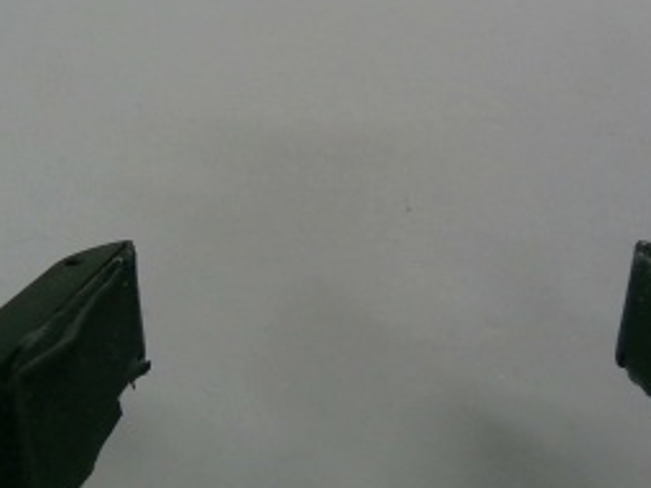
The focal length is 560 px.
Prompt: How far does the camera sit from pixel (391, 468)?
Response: 12.2 centimetres

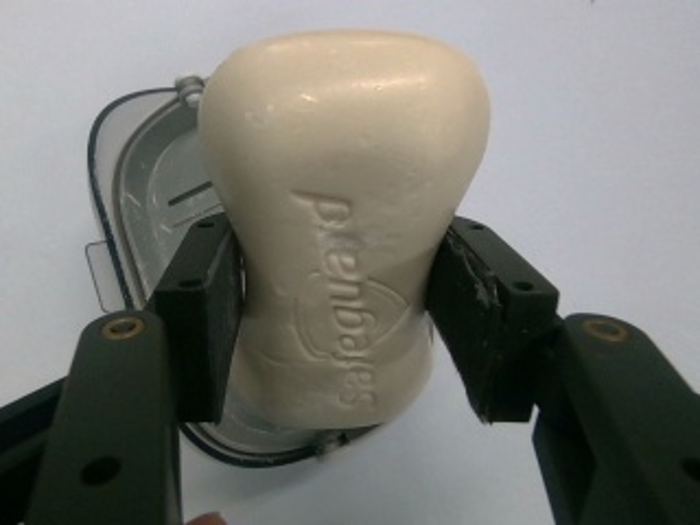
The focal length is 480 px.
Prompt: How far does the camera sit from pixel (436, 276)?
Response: 10.6 centimetres

